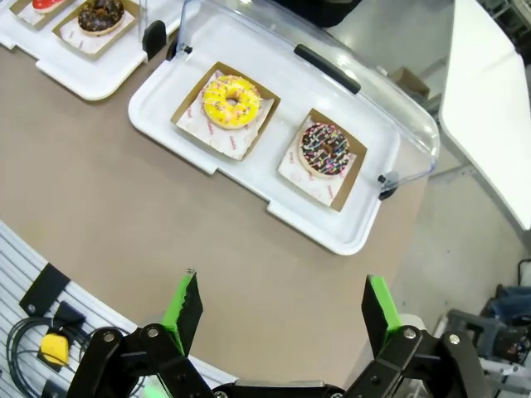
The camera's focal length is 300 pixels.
[request] Ignore everything else; how wide is the yellow sprinkled donut at <231, 116>?
[reply] 93 mm.
[request] Measure how far the cardboard box at <226, 70> and the yellow sprinkled donut at <231, 116> are from each other.
[reply] 96 mm.
[request] Depth reading at the yellow sprinkled donut at <231, 116>?
[reply] 458 mm.
